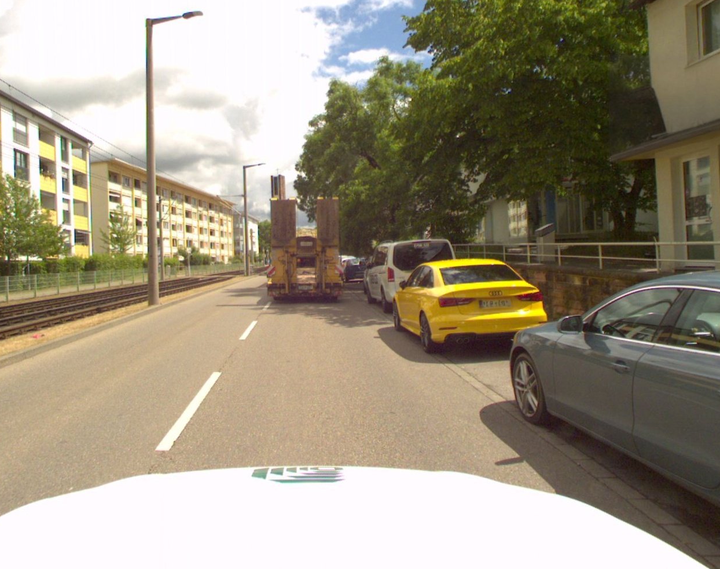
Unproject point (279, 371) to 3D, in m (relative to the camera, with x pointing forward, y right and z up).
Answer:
(7.45, -1.11, -1.13)

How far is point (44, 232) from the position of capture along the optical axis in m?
32.6

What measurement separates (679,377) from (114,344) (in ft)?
28.9

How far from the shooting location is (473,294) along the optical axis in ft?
27.4

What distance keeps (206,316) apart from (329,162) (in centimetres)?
1129

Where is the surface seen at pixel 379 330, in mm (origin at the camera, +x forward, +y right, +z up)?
(11527, 308, -911)

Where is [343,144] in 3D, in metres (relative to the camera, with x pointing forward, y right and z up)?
(23.52, -0.86, 5.85)

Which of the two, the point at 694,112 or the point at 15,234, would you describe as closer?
the point at 694,112

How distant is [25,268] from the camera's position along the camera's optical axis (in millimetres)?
35447

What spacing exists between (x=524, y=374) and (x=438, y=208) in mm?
17622

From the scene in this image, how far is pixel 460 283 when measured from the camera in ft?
28.4

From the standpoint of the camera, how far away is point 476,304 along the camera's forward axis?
8274 millimetres

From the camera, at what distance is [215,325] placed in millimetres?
12564

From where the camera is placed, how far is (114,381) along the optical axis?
675 centimetres

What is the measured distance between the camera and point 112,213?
6980 centimetres

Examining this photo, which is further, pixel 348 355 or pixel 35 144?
pixel 35 144

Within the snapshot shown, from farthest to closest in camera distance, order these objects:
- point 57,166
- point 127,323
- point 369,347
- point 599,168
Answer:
point 57,166 → point 599,168 → point 127,323 → point 369,347

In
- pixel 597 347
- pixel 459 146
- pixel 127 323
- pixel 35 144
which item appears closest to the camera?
pixel 597 347

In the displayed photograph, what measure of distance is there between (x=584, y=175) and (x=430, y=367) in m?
10.7

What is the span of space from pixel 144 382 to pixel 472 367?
14.1 ft

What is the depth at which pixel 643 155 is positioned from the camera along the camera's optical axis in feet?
43.9

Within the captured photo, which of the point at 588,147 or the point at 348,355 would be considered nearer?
the point at 348,355

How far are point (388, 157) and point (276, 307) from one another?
9.18 metres
